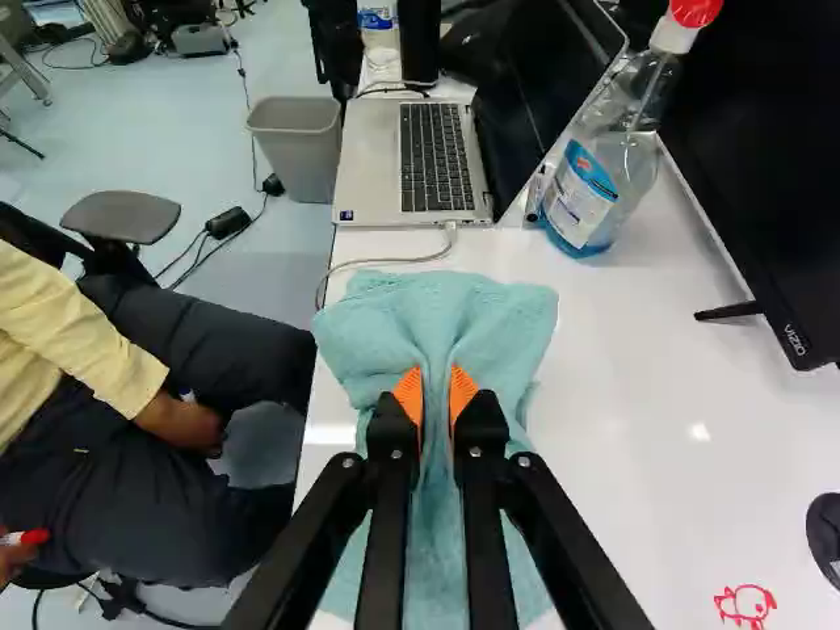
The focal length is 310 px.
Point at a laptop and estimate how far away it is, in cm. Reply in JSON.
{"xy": [424, 160], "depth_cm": 48.6}
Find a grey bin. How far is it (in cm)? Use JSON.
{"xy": [310, 131], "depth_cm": 121.5}
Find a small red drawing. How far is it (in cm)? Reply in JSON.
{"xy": [751, 603], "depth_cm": 24.1}
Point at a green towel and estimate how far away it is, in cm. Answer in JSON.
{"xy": [439, 331], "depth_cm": 19.1}
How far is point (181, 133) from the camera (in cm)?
184.2
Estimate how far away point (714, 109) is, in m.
0.379
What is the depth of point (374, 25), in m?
0.517
